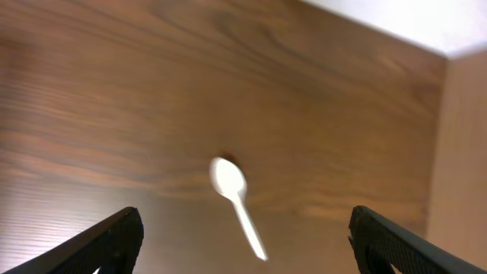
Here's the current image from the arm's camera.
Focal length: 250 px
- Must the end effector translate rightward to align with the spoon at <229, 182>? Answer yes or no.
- No
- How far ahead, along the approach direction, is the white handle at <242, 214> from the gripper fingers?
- 21.8cm
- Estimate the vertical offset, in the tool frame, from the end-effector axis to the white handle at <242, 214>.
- Down by 19.1cm
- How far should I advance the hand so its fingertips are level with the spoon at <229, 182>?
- 23.2cm
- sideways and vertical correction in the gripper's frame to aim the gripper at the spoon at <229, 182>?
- Left by 1.9cm, down by 14.2cm
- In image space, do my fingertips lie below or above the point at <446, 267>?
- Above
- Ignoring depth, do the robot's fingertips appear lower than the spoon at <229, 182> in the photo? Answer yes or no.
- Yes
